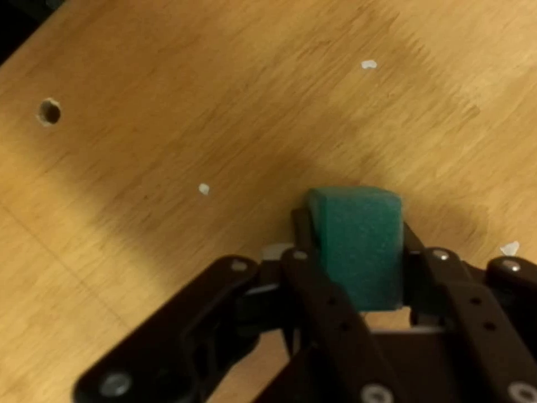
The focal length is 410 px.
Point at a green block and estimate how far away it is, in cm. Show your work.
Pixel: (356, 213)
Endpoints: (320, 248), (403, 248)
Span in pixels = 403 − 320 = 83 px
Actual span ≈ 2.8 cm
Depth = focal length × actual span / span in pixels = 410 × 2.8 / 83 = 13.8 cm
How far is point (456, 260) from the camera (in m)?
0.125
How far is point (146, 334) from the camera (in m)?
0.091
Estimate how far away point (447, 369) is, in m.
0.084
